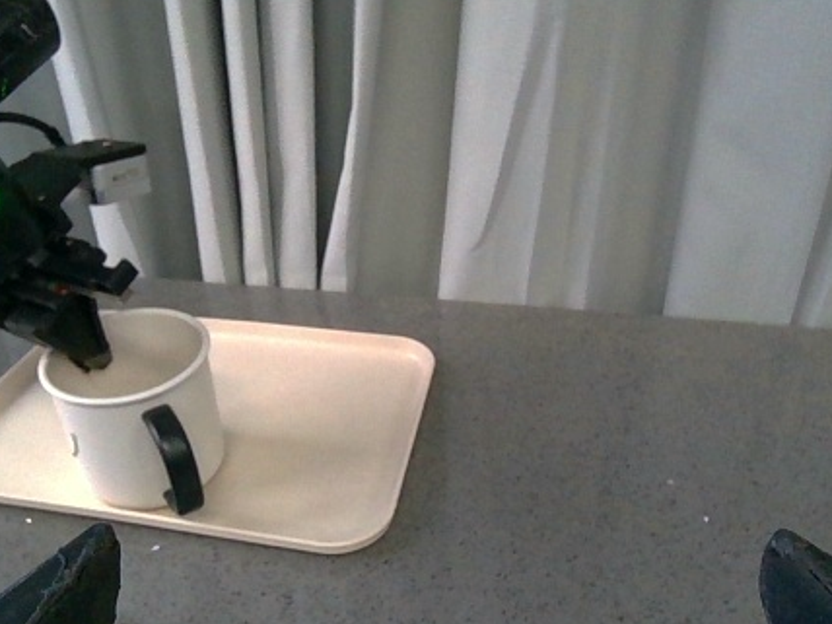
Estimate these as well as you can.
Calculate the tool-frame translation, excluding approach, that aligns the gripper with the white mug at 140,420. left: 13.8 centimetres, down: 16.2 centimetres
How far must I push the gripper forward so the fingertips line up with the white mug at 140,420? ~27.6 centimetres
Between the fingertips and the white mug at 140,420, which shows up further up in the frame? the white mug at 140,420
